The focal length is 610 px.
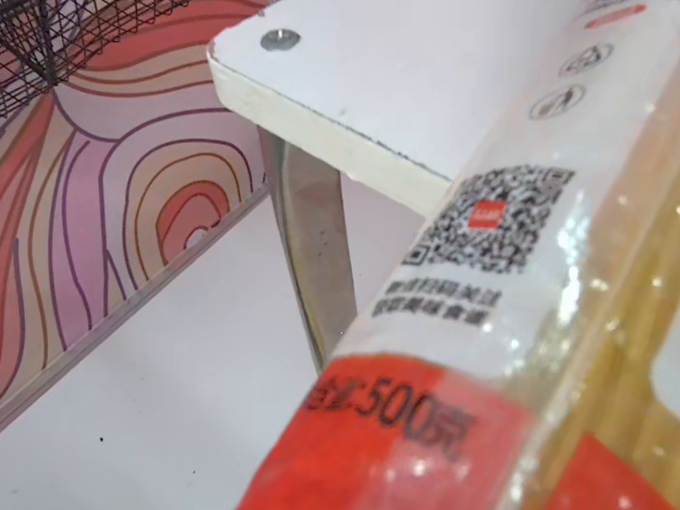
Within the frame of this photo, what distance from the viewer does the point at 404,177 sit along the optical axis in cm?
15.6

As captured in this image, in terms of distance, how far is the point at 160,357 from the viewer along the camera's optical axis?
0.55m

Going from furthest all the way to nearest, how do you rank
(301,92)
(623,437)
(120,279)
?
(120,279) → (301,92) → (623,437)

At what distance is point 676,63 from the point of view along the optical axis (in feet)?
0.34

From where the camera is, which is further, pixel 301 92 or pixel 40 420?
pixel 40 420

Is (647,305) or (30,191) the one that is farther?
(30,191)

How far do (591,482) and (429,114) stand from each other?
0.371ft

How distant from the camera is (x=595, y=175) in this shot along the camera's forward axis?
90 millimetres

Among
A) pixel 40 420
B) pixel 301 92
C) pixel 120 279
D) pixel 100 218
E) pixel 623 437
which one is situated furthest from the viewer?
pixel 120 279

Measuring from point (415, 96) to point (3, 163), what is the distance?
1.469 ft

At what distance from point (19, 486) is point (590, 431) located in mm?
526

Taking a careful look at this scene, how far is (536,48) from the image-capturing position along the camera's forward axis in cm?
17.9

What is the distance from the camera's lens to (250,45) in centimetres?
19.2

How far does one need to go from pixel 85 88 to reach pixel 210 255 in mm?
180

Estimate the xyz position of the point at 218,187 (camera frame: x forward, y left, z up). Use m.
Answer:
(0.698, 0.134, 0.070)

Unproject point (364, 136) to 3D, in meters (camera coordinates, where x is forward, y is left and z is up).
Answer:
(0.161, -0.007, 0.029)

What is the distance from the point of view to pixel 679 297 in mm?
79

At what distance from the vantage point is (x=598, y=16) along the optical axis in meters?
0.12

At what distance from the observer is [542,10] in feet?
0.63

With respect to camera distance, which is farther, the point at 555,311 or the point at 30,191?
the point at 30,191

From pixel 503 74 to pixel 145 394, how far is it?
1.468ft

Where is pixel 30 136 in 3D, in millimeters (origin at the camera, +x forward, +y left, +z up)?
(520, 249, 89)

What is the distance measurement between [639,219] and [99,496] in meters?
0.49
